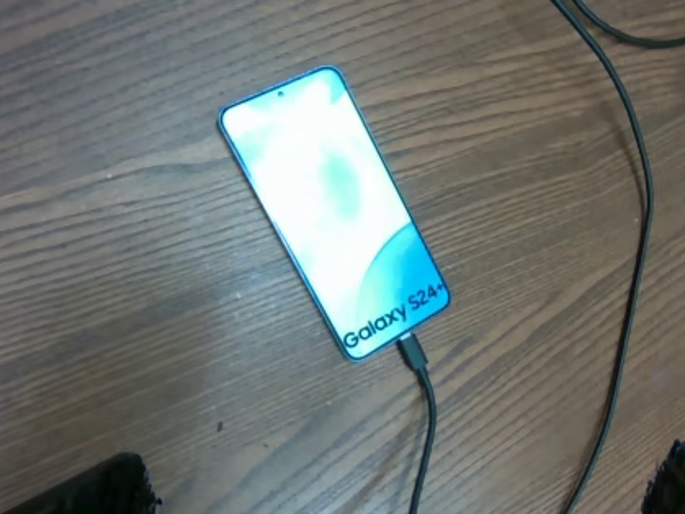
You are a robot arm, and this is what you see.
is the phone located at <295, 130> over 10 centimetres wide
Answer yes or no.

no

